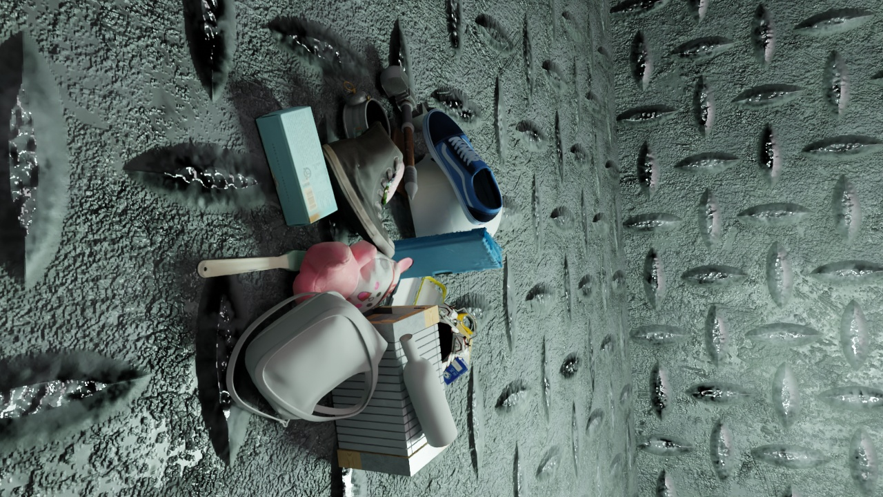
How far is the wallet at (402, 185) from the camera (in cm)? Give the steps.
Endpoints: (398, 127), (402, 196)
True size ≈ 13.8 cm
Apparent size = sqrt((402 - 398)^2 + (196 - 127)^2) = 69 px
Focal length ≈ 630 px
Depth = focal length * true size / apparent size = 630 * 13.8 / 69 = 126.0 cm
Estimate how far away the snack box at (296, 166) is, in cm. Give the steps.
Endpoints: (282, 110), (313, 223)
True size ≈ 18.1 cm
Apparent size = sqrt((313 - 282)^2 + (223 - 110)^2) = 117 px
Depth = focal length * true size / apparent size = 630 * 18.1 / 117 = 97.5 cm
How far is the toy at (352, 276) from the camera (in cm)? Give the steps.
Endpoints: (302, 260), (397, 285)
True size ≈ 16.0 cm
Apparent size = sqrt((397 - 302)^2 + (285 - 260)^2) = 98 px
Depth = focal length * true size / apparent size = 630 * 16.0 / 98 = 102.9 cm
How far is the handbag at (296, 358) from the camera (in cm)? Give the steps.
Endpoints: (230, 358), (381, 358)
True size ≈ 22.5 cm
Apparent size = 381 - 230 = 151 px
Depth = focal length * true size / apparent size = 630 * 22.5 / 151 = 93.9 cm
